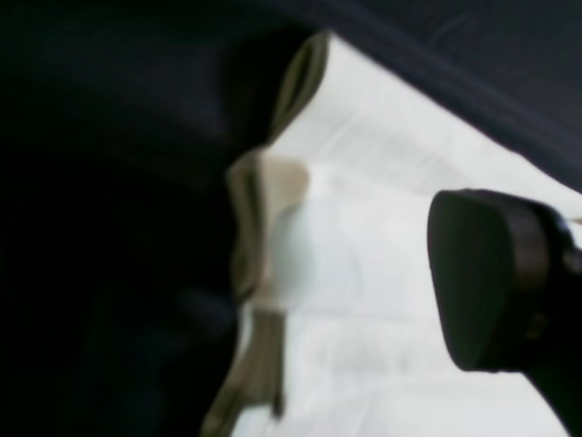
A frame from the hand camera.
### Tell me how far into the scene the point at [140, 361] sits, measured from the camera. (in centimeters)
11.0 cm

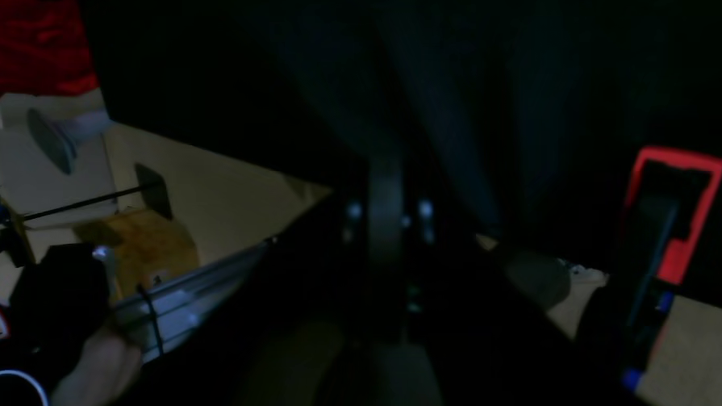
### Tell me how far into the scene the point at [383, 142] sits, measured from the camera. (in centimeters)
27.2 cm

